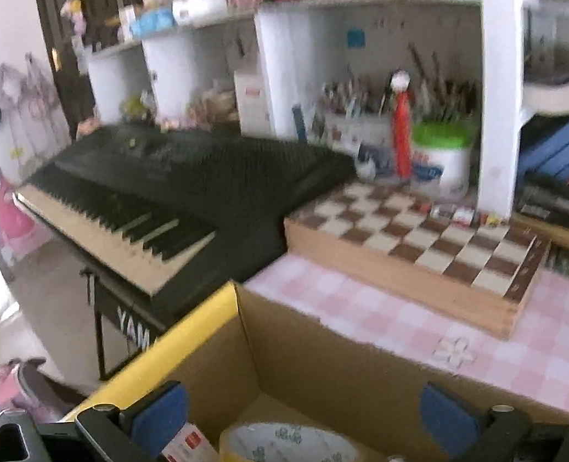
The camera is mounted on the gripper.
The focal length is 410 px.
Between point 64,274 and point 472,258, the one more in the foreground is point 472,258.
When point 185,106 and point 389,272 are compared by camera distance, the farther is point 185,106.
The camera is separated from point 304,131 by 77 cm.
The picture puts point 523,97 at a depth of 39 cm.
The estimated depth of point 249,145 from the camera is 70 cm.
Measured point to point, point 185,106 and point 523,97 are 83 cm apart.
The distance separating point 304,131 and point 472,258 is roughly 47 cm.
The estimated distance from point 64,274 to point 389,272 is 208 cm.
